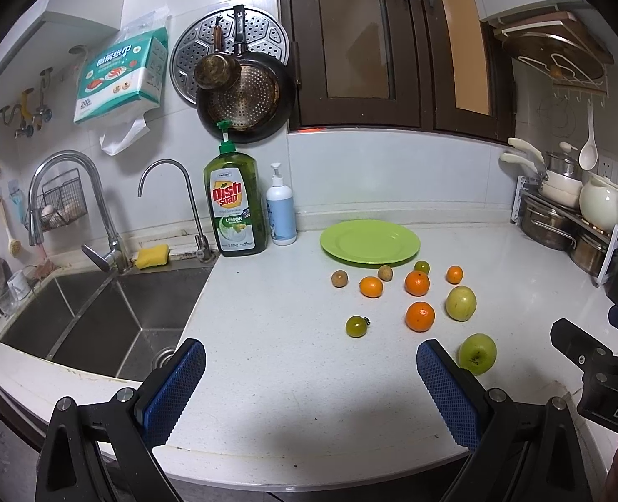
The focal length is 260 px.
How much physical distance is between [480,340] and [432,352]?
0.698 ft

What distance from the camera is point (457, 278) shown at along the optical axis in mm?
397

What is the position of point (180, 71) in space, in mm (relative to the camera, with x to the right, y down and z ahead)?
(-311, -444, 452)

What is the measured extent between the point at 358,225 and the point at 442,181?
0.280 m

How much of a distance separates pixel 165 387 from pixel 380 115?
28.36 inches

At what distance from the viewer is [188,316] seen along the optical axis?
0.621 metres

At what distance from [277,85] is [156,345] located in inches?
28.60

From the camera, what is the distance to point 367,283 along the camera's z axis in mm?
391

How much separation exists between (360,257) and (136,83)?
61.8 cm

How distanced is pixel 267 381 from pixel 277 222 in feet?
1.194

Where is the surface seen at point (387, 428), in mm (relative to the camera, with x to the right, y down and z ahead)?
(79, 177, 201)

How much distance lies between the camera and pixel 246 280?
1.543 ft

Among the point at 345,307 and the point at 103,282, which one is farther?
the point at 103,282

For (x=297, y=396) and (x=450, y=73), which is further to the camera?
(x=450, y=73)

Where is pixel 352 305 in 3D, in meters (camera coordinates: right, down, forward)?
(0.067, 0.084, 0.384)

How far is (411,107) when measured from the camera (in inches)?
23.29

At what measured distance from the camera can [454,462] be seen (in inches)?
6.24

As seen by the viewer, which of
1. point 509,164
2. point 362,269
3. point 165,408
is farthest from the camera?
point 509,164

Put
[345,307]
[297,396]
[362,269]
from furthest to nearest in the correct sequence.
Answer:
[362,269] > [345,307] > [297,396]

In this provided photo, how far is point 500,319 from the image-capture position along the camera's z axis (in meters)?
0.312

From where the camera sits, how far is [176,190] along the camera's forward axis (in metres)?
0.600

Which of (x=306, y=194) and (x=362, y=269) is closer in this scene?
(x=362, y=269)

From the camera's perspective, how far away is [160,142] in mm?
536
